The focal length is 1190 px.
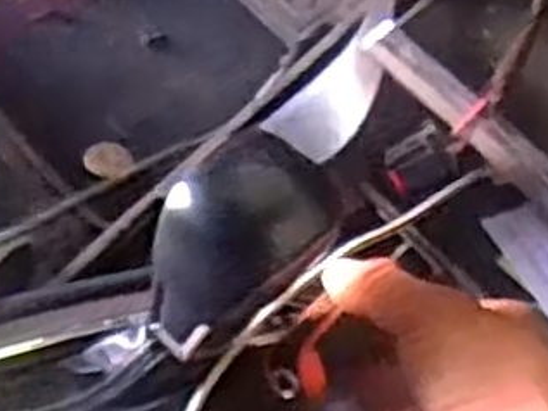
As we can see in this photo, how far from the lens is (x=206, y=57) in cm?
97.4

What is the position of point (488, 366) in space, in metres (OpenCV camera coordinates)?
(0.073, 0.055, 0.420)

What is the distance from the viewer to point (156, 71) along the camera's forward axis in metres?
0.969

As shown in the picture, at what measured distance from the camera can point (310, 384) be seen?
45.1cm

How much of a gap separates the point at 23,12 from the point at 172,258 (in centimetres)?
60.7

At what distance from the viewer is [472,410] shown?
16.35 inches

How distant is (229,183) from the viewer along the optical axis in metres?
0.435

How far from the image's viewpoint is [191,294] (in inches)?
17.24

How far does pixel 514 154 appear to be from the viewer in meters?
0.428

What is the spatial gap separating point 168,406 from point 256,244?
88 mm

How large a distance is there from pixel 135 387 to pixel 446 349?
130 mm

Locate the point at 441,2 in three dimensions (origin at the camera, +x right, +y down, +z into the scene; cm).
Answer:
(6.6, -8.0, 47.4)

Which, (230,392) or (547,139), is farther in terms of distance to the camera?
(230,392)

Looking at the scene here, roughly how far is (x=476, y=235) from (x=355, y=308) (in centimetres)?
10.2

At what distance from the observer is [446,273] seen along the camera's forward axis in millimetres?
527

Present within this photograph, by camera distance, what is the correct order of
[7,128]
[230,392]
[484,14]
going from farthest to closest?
[7,128] → [230,392] → [484,14]

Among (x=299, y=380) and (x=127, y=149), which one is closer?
(x=299, y=380)

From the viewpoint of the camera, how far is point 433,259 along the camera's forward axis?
531 mm

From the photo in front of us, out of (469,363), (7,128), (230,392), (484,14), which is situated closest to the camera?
(469,363)

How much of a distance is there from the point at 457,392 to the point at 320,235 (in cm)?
7.1

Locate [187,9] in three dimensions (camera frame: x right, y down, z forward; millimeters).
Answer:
(-73, -167, 1002)

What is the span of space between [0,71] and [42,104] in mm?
47
